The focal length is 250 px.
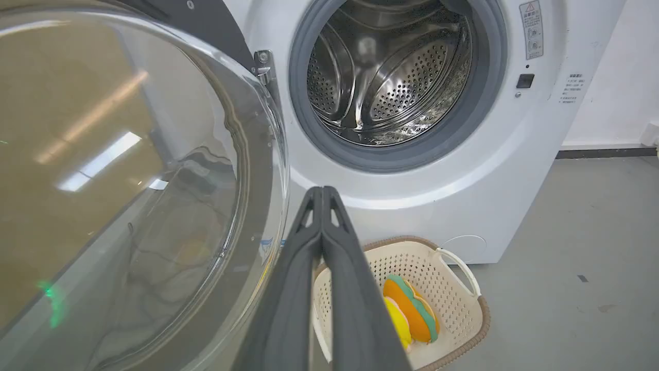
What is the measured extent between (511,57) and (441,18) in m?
0.320

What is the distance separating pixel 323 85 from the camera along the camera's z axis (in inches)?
30.19

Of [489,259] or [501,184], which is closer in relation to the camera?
[501,184]

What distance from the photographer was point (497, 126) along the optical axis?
43.7 centimetres

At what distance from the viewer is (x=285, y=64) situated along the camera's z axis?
15.40 inches

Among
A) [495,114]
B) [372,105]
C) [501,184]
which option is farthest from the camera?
[372,105]

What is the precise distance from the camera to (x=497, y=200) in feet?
1.675

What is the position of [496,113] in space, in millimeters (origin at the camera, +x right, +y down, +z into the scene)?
(291, -112, 424)

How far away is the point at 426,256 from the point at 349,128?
1.561 feet

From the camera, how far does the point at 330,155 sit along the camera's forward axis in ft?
1.583

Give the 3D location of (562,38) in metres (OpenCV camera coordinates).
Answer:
(0.339, -0.201, 0.341)

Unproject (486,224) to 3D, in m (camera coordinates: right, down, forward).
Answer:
(0.354, 0.103, 0.552)

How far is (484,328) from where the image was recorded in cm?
39.6

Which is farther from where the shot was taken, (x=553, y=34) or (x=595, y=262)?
(x=595, y=262)

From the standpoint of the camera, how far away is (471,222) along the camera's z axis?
1.804 ft

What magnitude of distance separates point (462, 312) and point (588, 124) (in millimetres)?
1011

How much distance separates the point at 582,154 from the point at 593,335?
835 mm

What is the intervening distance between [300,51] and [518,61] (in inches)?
13.15

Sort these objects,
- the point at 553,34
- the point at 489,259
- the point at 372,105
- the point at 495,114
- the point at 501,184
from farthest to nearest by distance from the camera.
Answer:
1. the point at 372,105
2. the point at 489,259
3. the point at 501,184
4. the point at 495,114
5. the point at 553,34

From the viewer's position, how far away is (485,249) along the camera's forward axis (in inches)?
23.74

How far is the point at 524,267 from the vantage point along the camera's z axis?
0.650 m

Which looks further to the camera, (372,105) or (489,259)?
(372,105)

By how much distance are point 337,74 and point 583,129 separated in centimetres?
101.3
